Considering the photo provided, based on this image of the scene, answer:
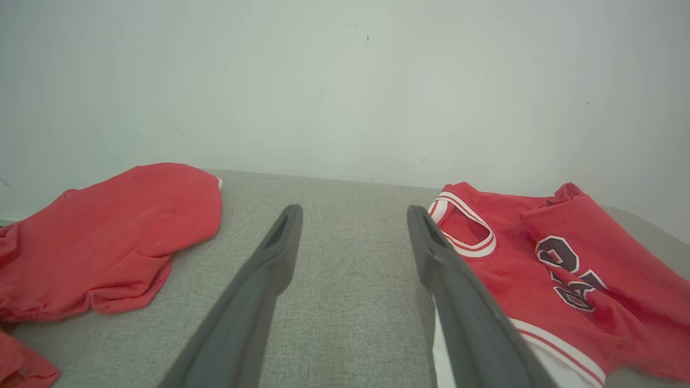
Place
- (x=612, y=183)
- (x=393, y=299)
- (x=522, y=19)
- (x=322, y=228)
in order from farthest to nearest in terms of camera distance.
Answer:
(x=612, y=183) > (x=522, y=19) > (x=322, y=228) > (x=393, y=299)

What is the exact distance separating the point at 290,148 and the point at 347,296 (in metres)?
0.456

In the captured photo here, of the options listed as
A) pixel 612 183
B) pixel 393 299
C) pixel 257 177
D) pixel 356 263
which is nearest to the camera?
pixel 393 299

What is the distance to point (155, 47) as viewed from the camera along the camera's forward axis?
0.495 m

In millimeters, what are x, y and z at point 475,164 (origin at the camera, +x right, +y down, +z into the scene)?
(338, -106, 670)

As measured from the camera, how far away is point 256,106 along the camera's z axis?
56.6 centimetres

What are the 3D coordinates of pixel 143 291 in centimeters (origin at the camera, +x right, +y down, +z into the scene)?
(-16.7, 7.2, 20.7)

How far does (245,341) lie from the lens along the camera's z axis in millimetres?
61

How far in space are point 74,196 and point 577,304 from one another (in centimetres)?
55.4

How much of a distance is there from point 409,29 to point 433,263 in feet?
1.944

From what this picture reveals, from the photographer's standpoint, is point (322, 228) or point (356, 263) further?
point (322, 228)

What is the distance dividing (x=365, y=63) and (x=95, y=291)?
563mm

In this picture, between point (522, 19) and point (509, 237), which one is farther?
point (522, 19)

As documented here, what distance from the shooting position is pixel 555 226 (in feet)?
0.922

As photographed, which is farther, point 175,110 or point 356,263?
point 175,110

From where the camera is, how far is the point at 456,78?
573mm

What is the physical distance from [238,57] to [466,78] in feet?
1.618

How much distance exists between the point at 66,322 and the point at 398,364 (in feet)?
0.844

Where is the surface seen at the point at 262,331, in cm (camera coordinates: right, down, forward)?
(-2.3, 3.5, 7.0)

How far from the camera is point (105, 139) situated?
564 millimetres

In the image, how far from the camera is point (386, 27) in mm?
518

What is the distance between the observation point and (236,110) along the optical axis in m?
0.565

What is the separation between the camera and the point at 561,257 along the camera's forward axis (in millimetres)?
273
